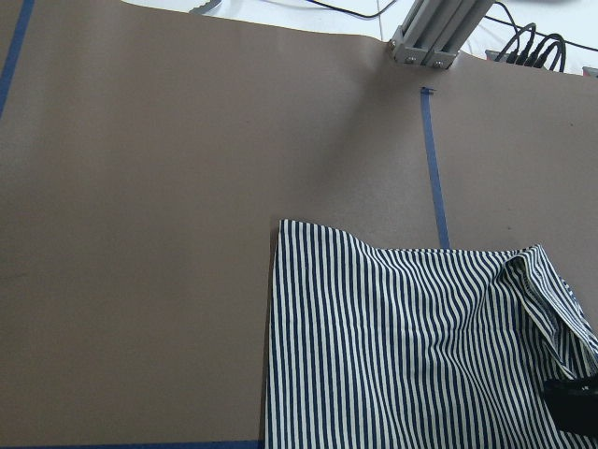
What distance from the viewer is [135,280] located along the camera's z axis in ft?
1.104

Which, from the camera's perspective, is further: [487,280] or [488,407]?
[487,280]

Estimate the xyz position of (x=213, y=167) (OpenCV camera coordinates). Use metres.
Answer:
(-0.076, -0.052, 0.386)

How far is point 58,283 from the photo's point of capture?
0.324 metres

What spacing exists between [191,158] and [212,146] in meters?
0.023

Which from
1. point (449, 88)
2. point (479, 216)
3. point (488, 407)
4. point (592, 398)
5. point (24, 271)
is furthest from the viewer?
point (449, 88)

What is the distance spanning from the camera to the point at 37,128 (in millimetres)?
365

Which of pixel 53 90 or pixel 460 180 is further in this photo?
pixel 460 180

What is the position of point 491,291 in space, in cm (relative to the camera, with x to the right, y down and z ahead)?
(17.2, 5.8, 38.9)

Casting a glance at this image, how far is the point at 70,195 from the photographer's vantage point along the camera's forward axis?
1.149ft

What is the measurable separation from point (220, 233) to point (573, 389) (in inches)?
11.33

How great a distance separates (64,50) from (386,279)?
357mm

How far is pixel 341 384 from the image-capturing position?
335 mm

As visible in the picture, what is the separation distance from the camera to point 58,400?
29.6cm

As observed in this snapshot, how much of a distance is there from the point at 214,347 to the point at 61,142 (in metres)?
0.214

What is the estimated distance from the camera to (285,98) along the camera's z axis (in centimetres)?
42.9

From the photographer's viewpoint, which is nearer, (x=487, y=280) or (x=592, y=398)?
(x=592, y=398)

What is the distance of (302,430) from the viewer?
318 mm

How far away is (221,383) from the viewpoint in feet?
1.055

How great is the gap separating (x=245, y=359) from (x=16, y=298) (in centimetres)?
17.2

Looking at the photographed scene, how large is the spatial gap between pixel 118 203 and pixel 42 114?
10.6 centimetres

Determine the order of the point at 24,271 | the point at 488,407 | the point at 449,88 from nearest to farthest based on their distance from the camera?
the point at 24,271
the point at 488,407
the point at 449,88

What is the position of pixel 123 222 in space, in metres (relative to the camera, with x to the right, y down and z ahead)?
(-0.142, -0.004, 0.351)
